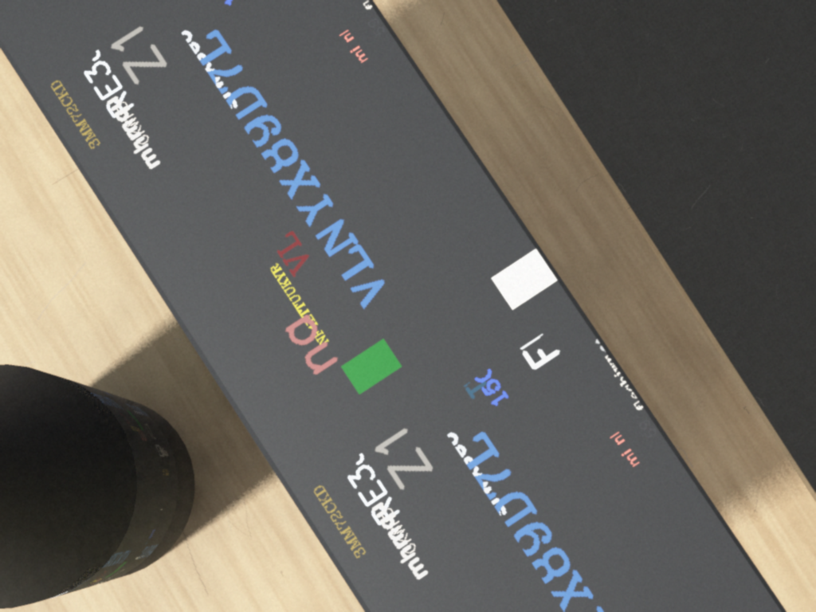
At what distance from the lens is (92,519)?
0.382 meters

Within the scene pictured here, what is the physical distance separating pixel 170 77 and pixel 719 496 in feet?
1.068

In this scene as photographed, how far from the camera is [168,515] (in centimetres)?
48.0

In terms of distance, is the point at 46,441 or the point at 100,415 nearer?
the point at 46,441

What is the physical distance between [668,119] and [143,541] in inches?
39.88

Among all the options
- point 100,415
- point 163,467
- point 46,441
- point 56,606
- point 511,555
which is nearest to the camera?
point 511,555

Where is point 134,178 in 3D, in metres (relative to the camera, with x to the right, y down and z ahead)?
(-0.043, -0.020, 0.252)

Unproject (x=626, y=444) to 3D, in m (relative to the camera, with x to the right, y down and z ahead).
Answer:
(0.034, 0.021, 0.247)

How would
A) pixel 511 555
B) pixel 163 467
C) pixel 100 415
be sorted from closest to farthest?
pixel 511 555 < pixel 100 415 < pixel 163 467

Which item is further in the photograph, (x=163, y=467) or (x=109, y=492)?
(x=163, y=467)

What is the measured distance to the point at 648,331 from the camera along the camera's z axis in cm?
53.6

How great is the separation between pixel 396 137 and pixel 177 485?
26.0cm

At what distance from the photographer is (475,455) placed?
247 mm

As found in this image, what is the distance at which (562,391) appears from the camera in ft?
0.814

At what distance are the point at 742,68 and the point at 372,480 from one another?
3.976 feet

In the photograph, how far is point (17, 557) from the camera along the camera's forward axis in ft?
1.194

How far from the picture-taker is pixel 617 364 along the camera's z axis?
0.817 ft

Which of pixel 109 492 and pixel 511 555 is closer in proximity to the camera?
pixel 511 555

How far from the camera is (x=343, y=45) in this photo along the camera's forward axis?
0.254 m

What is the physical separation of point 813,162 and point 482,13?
901 millimetres

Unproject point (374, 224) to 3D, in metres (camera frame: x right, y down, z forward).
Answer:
(-0.005, -0.013, 0.251)

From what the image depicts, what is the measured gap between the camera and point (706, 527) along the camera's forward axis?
24.6cm
